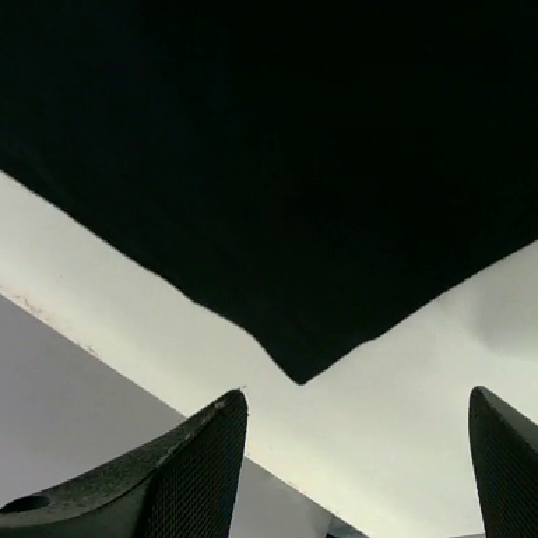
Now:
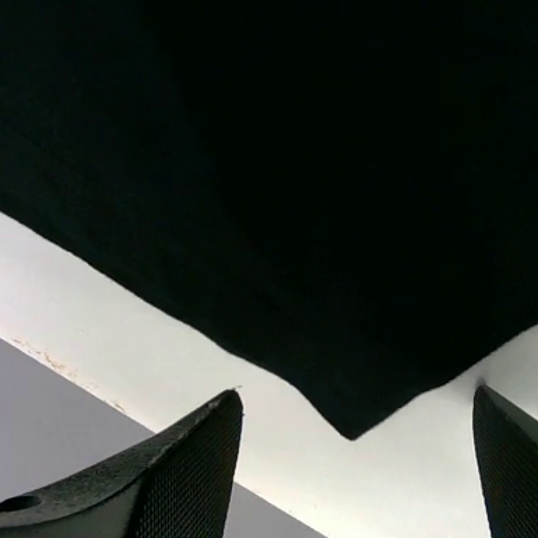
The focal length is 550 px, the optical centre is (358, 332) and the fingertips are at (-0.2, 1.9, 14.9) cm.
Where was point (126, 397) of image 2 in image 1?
[99, 341]
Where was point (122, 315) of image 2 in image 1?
[99, 264]
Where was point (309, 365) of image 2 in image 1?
[265, 316]
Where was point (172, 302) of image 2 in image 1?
[146, 255]
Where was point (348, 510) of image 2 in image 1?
[299, 451]
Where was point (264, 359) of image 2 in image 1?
[225, 309]
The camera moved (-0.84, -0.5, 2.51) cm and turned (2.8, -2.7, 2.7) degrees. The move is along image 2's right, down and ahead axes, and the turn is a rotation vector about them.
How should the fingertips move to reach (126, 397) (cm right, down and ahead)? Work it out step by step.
Same point in image 1: (99, 341)
Lens distortion: small
Without the rotation = (99, 341) rotated by (-2.8, 2.7, -2.7) degrees = (131, 379)
Disparity in y = 379 - 397 = -18 px
Pixels from centre = 379 - 332 = 47 px
Depth = (focal length × move down - pixels from centre × move ahead) / disparity = (550 × (-0.5) - 47 × 2.51) / (-18) = (-275 - 117.97) / (-18) = -392.97 / (-18) = 21.8 cm
Right of the camera = (x - centre x) × depth / focal length = (126 - 358) × 21.8 / 550 = -9.2 cm
Down from the camera = (y - centre y) × depth / focal length = (397 - 332) × 21.8 / 550 = 2.6 cm
From the fingertips = (right, down, depth) - fingertips = (-9.2, 2.6, 21.8) - (-0.2, 1.9, 14.9) = (-9.0, 0.7, 6.9) cm
Between the fingers? no
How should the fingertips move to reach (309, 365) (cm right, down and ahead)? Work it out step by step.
Same point in image 1: (265, 316)
Lens distortion: small
Without the rotation = (265, 316) rotated by (-2.8, 2.7, -2.7) degrees = (291, 347)
Disparity in x = 291 - 309 = -18 px
Pixels from centre = 291 - 358 = -67 px
Depth = (focal length × move right - pixels from centre × move ahead) / disparity = (550 × (-0.84) - (-67) × 2.51) / (-18) = (-462 - (-168.17)) / (-18) = -293.83 / (-18) = 16.3 cm
Right of the camera = (x - centre x) × depth / focal length = (309 - 358) × 16.3 / 550 = -1.5 cm
Down from the camera = (y - centre y) × depth / focal length = (365 - 332) × 16.3 / 550 = 1.0 cm
From the fingertips = (right, down, depth) - fingertips = (-1.5, 1.0, 16.3) - (-0.2, 1.9, 14.9) = (-1.3, -0.9, 1.4) cm
Between the fingers? no
